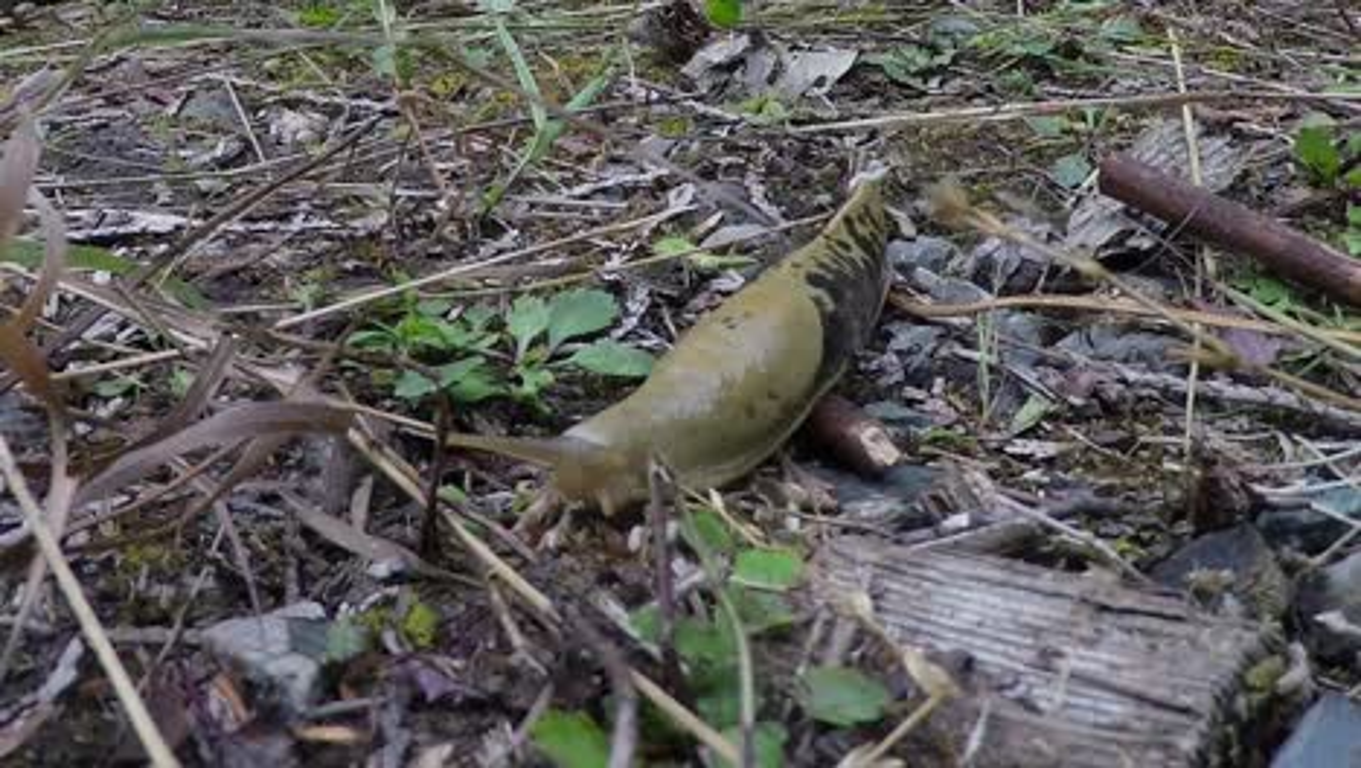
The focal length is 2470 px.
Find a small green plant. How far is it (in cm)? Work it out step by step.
Pixel: (504, 347)
Edges: (356, 347), (647, 353)
Apparent span = sqrt((647 - 356)**2 + (353 - 347)**2) = 291 px
True span ~ 8.5 cm
Distance from the camera = focal length * true span / apparent span = 2470 * 8.5 / 291 = 72.1 cm
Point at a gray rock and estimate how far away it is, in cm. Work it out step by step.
Pixel: (1228, 574)
Edges: (1155, 565), (1289, 589)
Apparent span = sqrt((1289 - 1155)**2 + (589 - 565)**2) = 136 px
True span ~ 3.4 cm
Distance from the camera = focal length * true span / apparent span = 2470 * 3.4 / 136 = 61.8 cm
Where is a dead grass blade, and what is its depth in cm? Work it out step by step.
Pixel: (213, 437)
Edges: (79, 490), (353, 414)
Apparent span = sqrt((353 - 79)**2 + (490 - 414)**2) = 284 px
True span ~ 7.0 cm
Distance from the camera = focal length * true span / apparent span = 2470 * 7.0 / 284 = 60.9 cm
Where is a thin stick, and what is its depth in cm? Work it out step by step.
Pixel: (475, 269)
Edges: (274, 324), (687, 208)
Apparent span = sqrt((687 - 274)**2 + (324 - 208)**2) = 429 px
True span ~ 12.9 cm
Distance from the camera = focal length * true span / apparent span = 2470 * 12.9 / 429 = 74.3 cm
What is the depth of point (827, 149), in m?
0.90
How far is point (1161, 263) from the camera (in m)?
0.81
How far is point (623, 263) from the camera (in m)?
0.80
